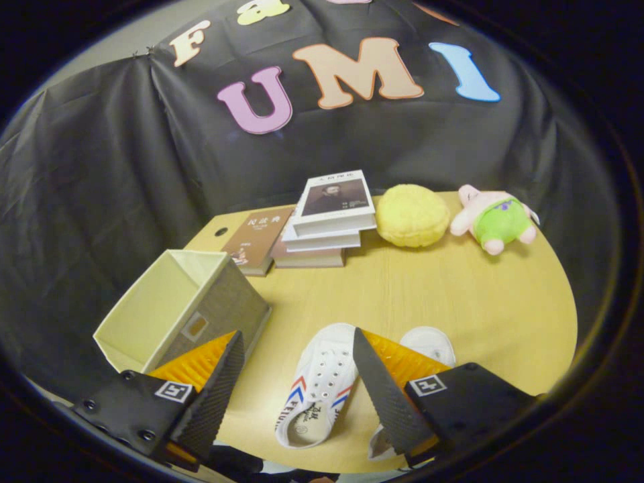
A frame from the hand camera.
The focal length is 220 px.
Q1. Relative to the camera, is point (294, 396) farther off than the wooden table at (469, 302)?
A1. no

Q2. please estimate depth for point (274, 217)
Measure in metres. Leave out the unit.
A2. 0.645

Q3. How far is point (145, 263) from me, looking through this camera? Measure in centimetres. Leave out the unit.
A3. 72.4

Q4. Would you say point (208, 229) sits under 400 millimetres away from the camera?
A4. no

